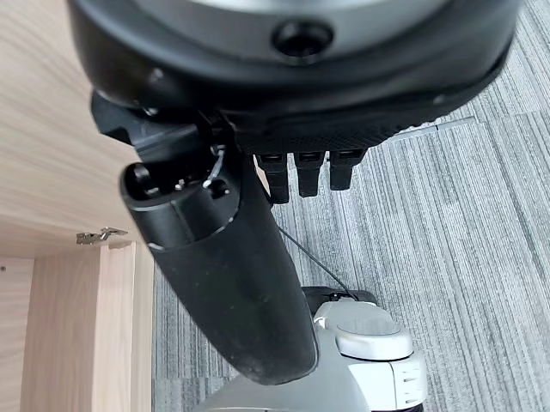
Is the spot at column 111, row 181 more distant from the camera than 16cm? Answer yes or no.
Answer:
yes
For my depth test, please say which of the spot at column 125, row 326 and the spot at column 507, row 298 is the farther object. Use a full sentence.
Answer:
Comparing the spot at column 125, row 326 with the spot at column 507, row 298, the object at greater depth is the spot at column 125, row 326.
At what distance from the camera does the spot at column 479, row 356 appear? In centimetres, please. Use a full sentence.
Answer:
From the lens, the spot at column 479, row 356 is about 50.2cm away.
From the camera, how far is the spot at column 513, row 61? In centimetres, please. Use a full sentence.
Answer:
From the viewpoint of this photo, the spot at column 513, row 61 is 60.9cm away.
